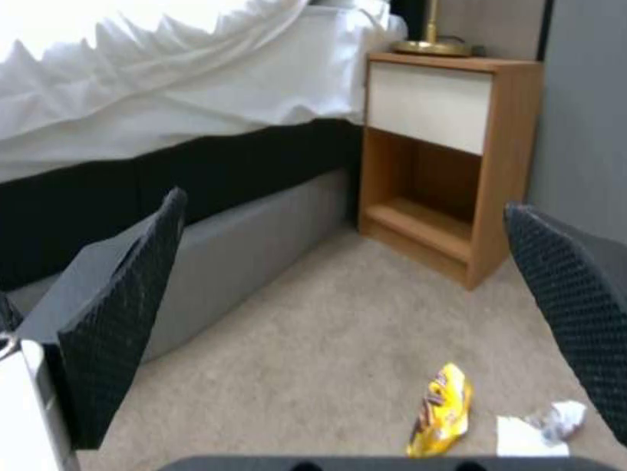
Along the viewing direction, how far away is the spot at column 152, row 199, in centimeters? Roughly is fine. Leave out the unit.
67
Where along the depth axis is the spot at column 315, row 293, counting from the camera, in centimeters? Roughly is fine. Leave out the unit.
92
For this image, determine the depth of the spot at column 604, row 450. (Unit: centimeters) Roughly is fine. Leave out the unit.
58
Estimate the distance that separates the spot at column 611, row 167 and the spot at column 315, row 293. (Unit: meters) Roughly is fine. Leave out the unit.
0.81
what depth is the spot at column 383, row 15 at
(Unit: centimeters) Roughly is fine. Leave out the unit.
102
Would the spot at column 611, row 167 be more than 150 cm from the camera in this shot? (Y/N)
N
